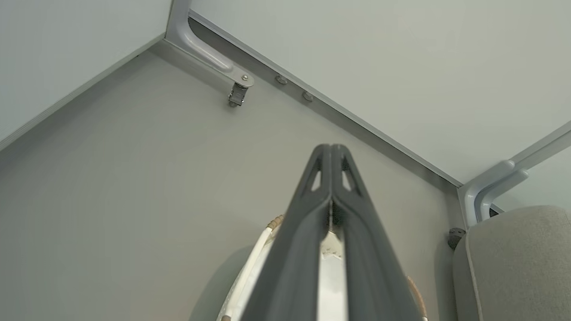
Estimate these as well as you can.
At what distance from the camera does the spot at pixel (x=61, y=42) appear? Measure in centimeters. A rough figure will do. Roughly 39 centimeters
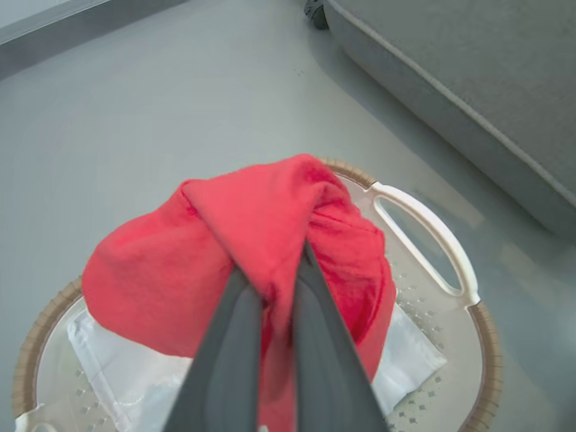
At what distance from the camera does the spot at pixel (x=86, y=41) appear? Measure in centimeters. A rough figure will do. Roughly 46 centimeters
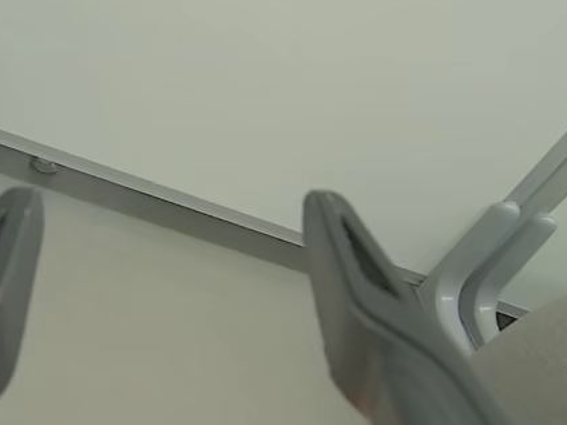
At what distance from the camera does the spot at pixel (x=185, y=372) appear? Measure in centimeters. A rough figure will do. Roughly 73 centimeters
